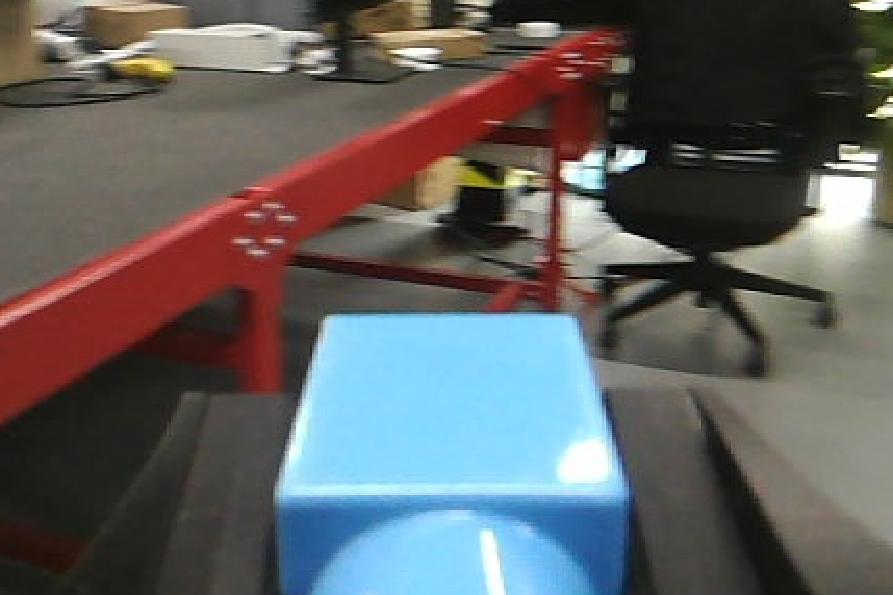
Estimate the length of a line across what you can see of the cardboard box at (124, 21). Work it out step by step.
Real size ≈ 25.0 cm
Edges: (85, 28), (188, 12)
Size in the image = √((188 − 85)² + (28 − 12)²) = 104 px
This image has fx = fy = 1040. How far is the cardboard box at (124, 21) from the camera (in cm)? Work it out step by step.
Depth = focal length × real size / size in the image = 1040 × 25.0 / 104 = 250.0 cm
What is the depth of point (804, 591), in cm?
7.7
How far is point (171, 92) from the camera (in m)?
2.049
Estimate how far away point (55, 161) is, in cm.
153.9
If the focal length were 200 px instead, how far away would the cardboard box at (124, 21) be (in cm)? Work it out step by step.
Depth = focal length × real size / size in the image = 200 × 25.0 / 104 = 48.1 cm
